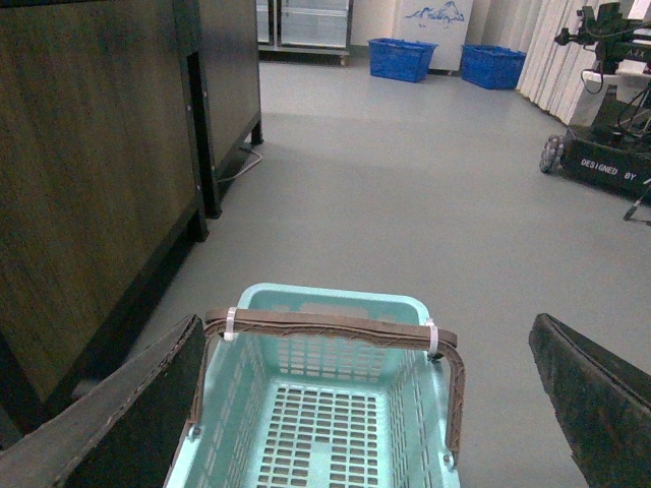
does the point at (315, 449) sit further than 80 cm away from the lens
(1) No
(2) Yes
(1)
What's the camera's distance to the point at (421, 474)?
(1) 360 cm
(2) 92 cm
(3) 46 cm
(4) 182 cm
(3)
Work out whether the point at (173, 179) or the point at (398, 342) is the more distant one.
(1) the point at (398, 342)
(2) the point at (173, 179)
(2)
How far is the point at (139, 181) from me, looking through this camera?
(1) 49 cm
(2) 75 cm
(2)
distance camera the point at (104, 302)
(1) 65 cm
(2) 108 cm
(1)
